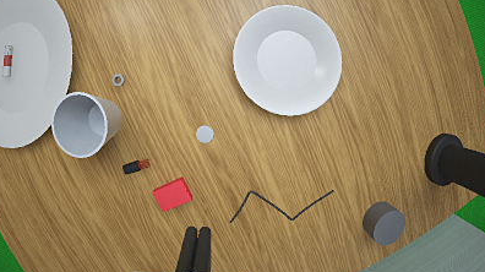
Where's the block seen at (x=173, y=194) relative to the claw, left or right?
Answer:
left
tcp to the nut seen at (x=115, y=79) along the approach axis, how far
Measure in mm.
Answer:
262 millimetres
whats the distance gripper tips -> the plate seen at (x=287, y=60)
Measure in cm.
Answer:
30.3 centimetres
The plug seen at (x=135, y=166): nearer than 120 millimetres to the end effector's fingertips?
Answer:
no
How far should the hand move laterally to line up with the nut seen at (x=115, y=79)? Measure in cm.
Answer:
13.6 centimetres to the left
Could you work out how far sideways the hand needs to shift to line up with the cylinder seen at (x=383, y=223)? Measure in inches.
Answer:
10.1 inches to the right
